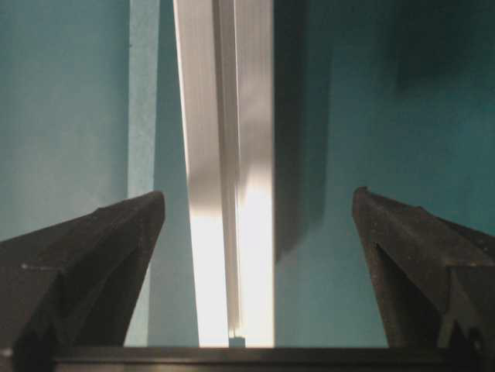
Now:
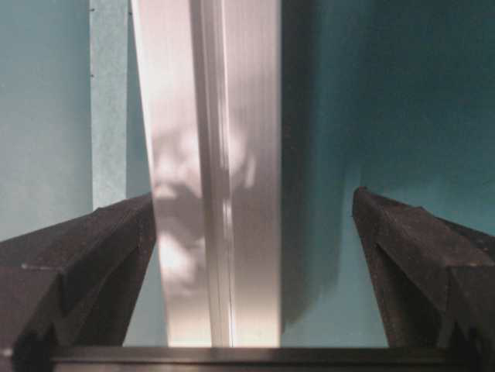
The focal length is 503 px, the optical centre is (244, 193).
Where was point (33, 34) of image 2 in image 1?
[86, 13]
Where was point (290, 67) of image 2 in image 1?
[285, 38]
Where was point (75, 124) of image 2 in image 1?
[116, 84]
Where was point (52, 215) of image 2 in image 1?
[96, 159]
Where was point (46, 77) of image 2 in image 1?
[95, 47]
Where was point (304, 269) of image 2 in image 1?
[297, 204]
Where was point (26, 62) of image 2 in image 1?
[80, 35]
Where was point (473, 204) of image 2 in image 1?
[432, 151]
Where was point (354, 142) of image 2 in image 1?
[336, 99]
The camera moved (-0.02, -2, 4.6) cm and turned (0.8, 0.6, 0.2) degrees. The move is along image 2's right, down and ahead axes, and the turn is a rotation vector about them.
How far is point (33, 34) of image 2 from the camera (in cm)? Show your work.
In image 1: (86, 13)
Lens distortion: small
Corrected for the turn = (86, 13) rotated by (-0.8, -0.6, -0.2) degrees = (80, 21)
Disparity in x = 80 - 33 = 47 px
Pixels from centre = 80 - 244 = -164 px
Depth = (focal length * move right - pixels from centre * move ahead) / disparity = (503 * (-0.02) - (-164) * 4.6) / 47 = (-10.06 - (-754.4)) / 47 = 744.34 / 47 = 15.8 cm
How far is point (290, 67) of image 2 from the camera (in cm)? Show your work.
In image 1: (285, 38)
Lens distortion: small
Corrected for the turn = (285, 38) rotated by (-0.8, -0.6, -0.2) degrees = (279, 46)
Disparity in y = 46 - 67 = -21 px
Pixels from centre = 46 - 193 = -147 px
Depth = (focal length * move down - pixels from centre * move ahead) / disparity = (503 * (-2) - (-147) * 4.6) / (-21) = (-1006 - (-676.2)) / (-21) = -329.8 / (-21) = 15.7 cm
